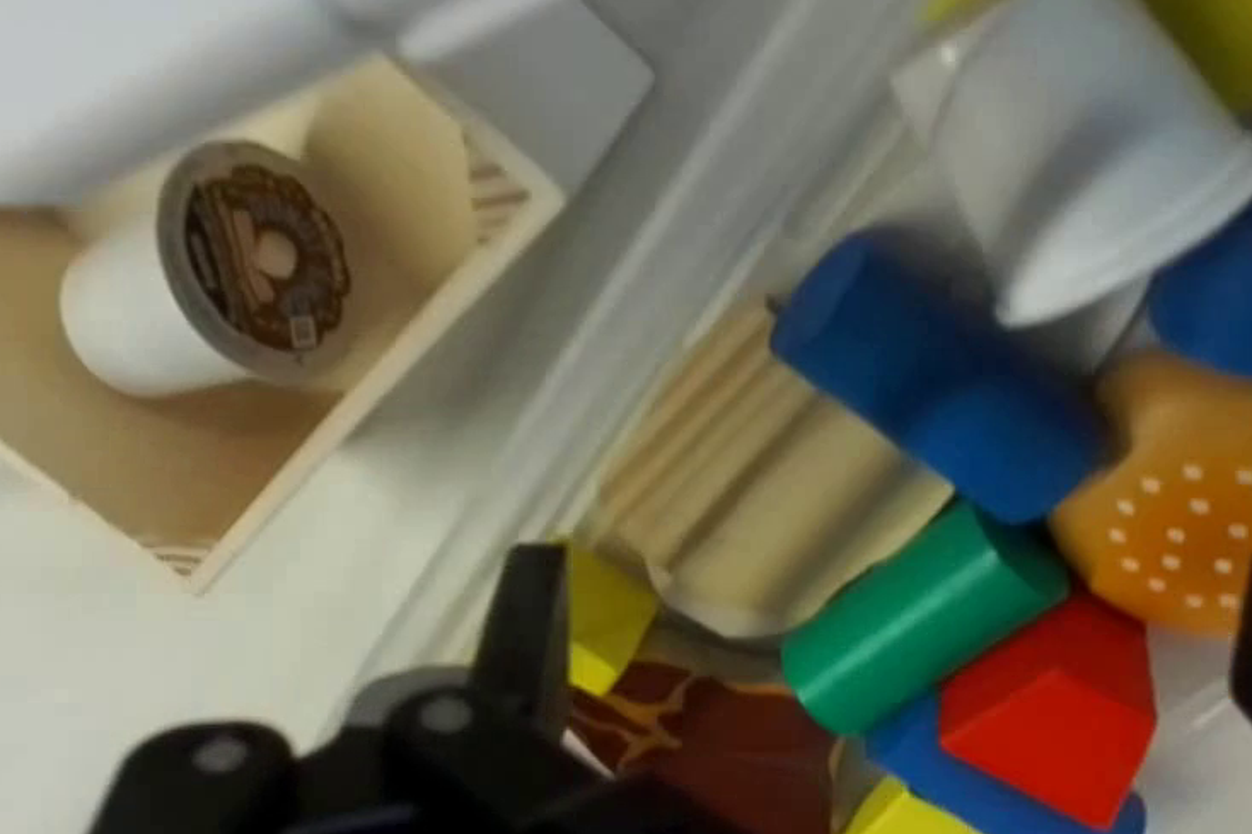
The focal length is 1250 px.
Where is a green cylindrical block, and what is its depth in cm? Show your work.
Location: (969, 582)
Opposite edges: (797, 694), (1035, 533)
Size in the image = sqrt((1035 - 797)^2 + (694 - 533)^2) = 287 px
True size ≈ 6.3 cm
Depth = focal length * true size / size in the image = 1250 * 6.3 / 287 = 27.4 cm
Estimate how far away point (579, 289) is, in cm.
27.0
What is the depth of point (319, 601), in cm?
34.4
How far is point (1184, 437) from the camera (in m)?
0.234
